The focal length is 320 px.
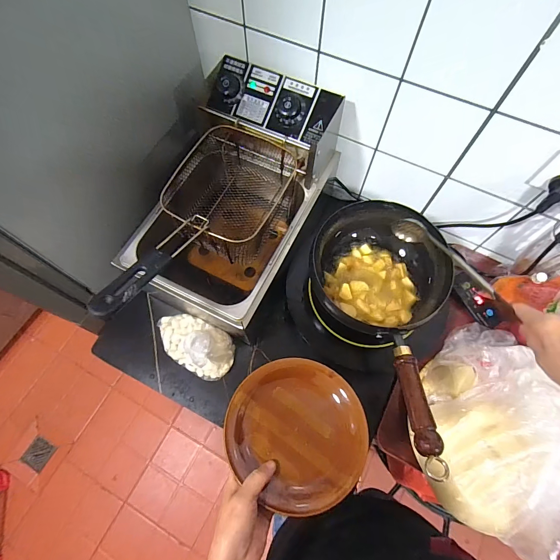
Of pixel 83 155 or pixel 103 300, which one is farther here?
pixel 83 155

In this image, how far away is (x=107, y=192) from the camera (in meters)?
0.638

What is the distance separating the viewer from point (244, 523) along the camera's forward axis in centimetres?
35.7

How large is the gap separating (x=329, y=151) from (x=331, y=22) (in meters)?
0.211

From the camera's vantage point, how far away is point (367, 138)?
654 millimetres

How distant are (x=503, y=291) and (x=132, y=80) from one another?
877 millimetres

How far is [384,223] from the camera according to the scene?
0.594m

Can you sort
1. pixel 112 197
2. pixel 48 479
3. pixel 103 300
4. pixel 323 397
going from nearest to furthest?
1. pixel 103 300
2. pixel 323 397
3. pixel 112 197
4. pixel 48 479

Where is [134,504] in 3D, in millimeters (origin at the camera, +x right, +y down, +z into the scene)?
(-552, 849, 1214)

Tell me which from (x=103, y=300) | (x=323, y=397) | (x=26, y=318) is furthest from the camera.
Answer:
(x=26, y=318)

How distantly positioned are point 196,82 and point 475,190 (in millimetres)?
631

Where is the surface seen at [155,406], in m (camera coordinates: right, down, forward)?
(-0.545, 0.554, 1.404)

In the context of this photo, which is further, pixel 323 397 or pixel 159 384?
pixel 159 384

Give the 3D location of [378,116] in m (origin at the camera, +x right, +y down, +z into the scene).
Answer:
(0.192, -0.319, 0.624)

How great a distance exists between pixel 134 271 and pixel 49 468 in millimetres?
1325

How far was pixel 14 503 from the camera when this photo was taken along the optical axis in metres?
1.193

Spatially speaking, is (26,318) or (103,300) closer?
(103,300)

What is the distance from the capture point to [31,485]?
1225 mm

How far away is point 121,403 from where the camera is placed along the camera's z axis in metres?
1.379

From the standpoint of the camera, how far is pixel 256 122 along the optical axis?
0.594m

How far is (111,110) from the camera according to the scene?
60.6 centimetres

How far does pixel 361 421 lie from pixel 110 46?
0.743 metres

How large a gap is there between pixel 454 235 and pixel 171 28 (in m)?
0.757
